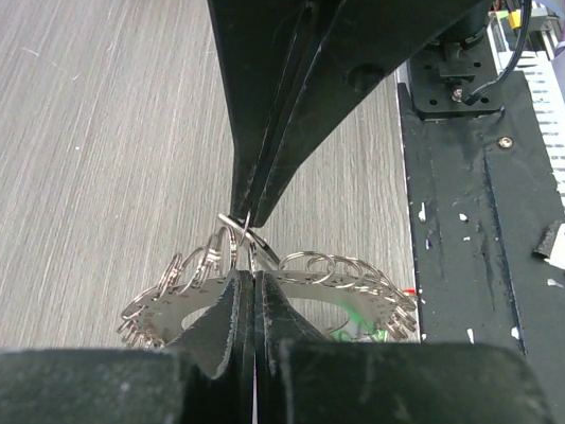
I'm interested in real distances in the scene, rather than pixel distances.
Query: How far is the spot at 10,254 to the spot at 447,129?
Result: about 37.2 cm
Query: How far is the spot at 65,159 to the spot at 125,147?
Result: about 5.7 cm
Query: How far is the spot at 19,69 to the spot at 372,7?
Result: about 48.5 cm
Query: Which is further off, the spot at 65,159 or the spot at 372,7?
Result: the spot at 65,159
